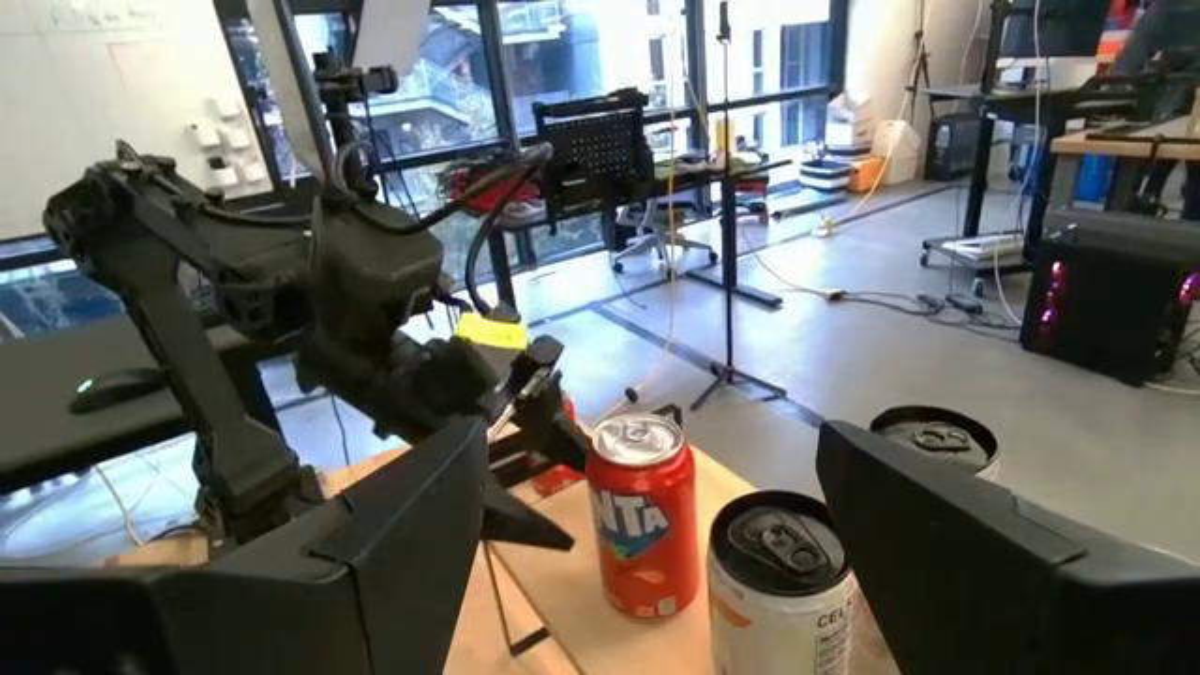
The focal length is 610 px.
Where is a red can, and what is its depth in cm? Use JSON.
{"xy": [640, 458], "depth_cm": 33.8}
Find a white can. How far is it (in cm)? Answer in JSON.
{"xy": [780, 580], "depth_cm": 21.6}
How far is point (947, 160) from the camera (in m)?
5.37
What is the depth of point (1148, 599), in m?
0.05
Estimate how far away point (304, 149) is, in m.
1.02
